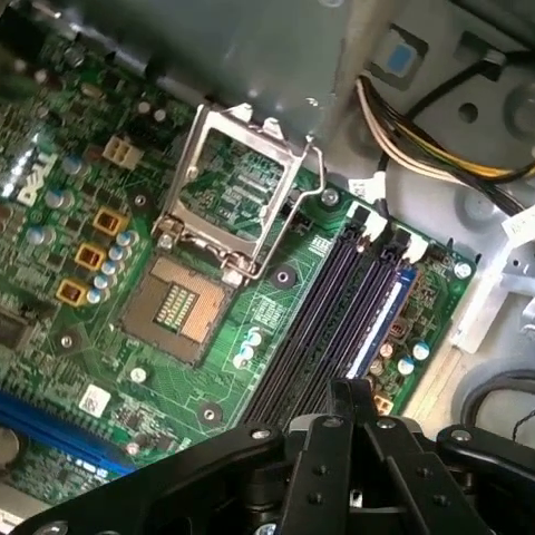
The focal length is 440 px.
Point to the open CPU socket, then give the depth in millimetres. (178, 307), 207 millimetres
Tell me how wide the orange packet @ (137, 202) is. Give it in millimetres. not in frame
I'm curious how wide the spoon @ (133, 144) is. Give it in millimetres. no spoon in this image
